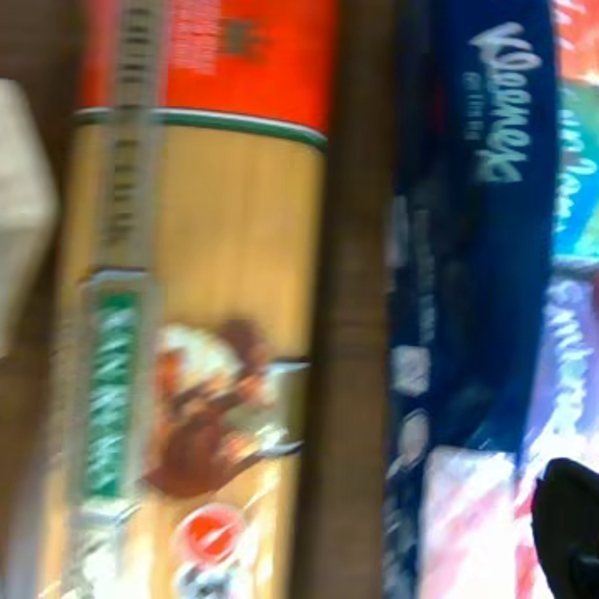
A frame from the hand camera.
The TCP must translate sideways to align with the orange spaghetti pack at (x=183, y=346), by 28 mm to the left.
The range from the camera to the orange spaghetti pack at (x=183, y=346) is 171 mm.
